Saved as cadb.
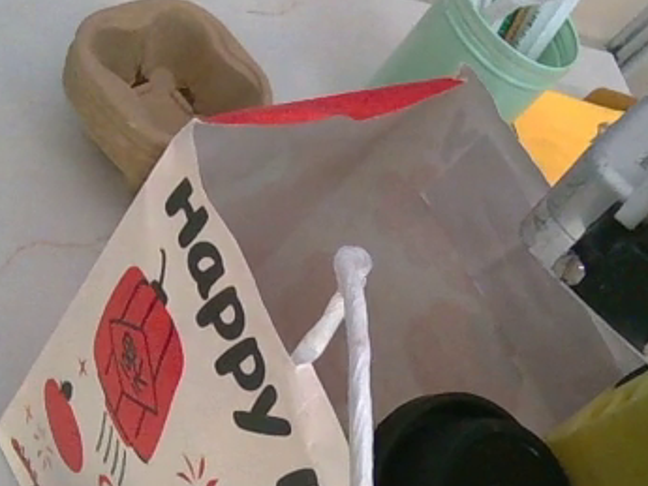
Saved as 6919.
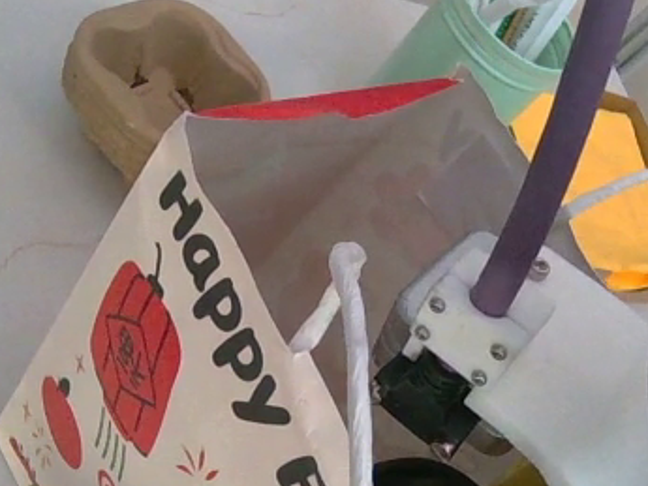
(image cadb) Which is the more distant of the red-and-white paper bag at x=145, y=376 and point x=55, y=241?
point x=55, y=241

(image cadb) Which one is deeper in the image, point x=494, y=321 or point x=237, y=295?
point x=494, y=321

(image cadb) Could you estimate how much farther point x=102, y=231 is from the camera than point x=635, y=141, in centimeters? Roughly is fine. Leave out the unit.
33

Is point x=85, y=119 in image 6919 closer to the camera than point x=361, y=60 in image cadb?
yes

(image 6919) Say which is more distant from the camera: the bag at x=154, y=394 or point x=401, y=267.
point x=401, y=267

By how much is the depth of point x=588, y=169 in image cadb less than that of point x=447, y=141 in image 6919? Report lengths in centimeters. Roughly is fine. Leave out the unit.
12

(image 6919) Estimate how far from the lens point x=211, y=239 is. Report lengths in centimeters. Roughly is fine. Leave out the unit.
18

